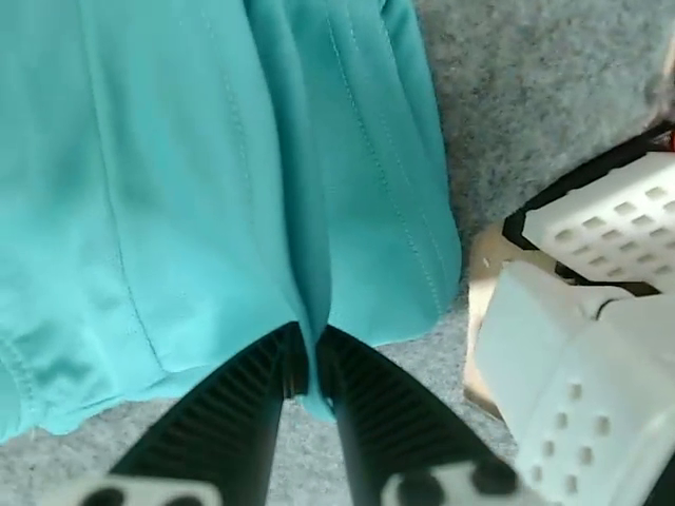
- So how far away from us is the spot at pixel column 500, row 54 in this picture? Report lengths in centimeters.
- 15.4 centimeters
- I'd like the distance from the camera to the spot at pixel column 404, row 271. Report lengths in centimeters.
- 16.3 centimeters
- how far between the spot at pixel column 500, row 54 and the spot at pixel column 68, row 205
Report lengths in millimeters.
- 149 millimeters
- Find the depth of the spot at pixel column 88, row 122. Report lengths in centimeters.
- 14.8 centimeters
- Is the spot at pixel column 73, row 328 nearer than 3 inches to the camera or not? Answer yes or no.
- No
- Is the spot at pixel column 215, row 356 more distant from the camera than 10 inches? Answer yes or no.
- No
